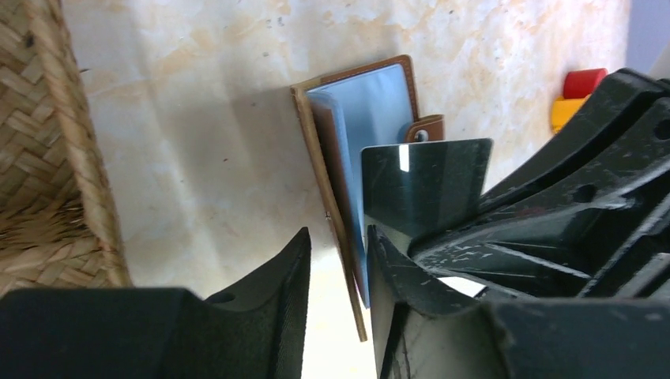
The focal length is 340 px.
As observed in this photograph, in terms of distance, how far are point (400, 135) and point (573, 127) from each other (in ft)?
0.328

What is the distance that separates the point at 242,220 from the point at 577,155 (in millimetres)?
162

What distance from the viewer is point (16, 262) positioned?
0.266 feet

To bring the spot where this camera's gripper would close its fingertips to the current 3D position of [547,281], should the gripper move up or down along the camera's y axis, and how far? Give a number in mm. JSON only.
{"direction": "down", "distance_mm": 27}

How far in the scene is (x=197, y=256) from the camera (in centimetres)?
16.9

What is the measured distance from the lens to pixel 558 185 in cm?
14.4

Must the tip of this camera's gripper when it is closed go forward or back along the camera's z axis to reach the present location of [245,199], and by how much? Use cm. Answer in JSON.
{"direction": "forward", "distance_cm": 3.0}

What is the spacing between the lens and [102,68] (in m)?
0.134

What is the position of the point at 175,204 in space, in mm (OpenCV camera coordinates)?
(-77, 7, 158)

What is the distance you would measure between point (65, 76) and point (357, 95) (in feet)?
0.481

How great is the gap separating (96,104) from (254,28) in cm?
7.8

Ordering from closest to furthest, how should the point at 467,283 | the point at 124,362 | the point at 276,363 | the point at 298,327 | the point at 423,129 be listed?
the point at 124,362
the point at 276,363
the point at 298,327
the point at 423,129
the point at 467,283

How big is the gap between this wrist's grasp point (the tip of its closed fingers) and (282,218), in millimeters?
56

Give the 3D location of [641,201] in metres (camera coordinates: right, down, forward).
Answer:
(0.119, 0.005, 0.133)

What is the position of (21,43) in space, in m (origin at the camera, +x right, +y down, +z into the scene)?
(-0.112, -0.051, 0.119)

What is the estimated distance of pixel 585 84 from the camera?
371 millimetres

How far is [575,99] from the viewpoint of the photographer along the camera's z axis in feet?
1.205

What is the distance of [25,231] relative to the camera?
102mm

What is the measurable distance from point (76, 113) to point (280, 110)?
108 millimetres

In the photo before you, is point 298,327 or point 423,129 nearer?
point 298,327

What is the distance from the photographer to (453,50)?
0.262 m

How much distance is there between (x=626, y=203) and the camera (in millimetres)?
133

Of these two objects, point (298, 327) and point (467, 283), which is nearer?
point (298, 327)

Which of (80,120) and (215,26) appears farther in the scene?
(215,26)

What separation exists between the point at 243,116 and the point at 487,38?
226 millimetres

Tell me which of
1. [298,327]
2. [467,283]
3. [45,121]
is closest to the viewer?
[298,327]

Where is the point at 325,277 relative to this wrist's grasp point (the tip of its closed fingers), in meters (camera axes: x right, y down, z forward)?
(-0.010, 0.038, 0.072)
